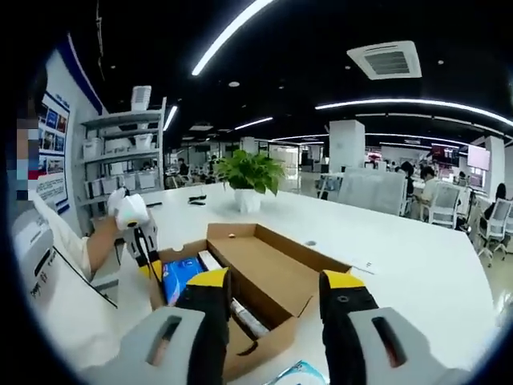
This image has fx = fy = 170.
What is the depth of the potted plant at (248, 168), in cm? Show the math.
Physical size ~ 26.0 cm
Endpoints: (237, 150), (264, 194)
Size in the image = sqrt((264 - 237)**2 + (194 - 150)**2) = 52 px
Distance from the camera = focal length * physical size / size in the image = 170 * 26.0 / 52 = 85.0 cm
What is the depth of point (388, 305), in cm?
23.4
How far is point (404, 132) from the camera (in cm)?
387.3
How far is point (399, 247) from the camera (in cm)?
45.5
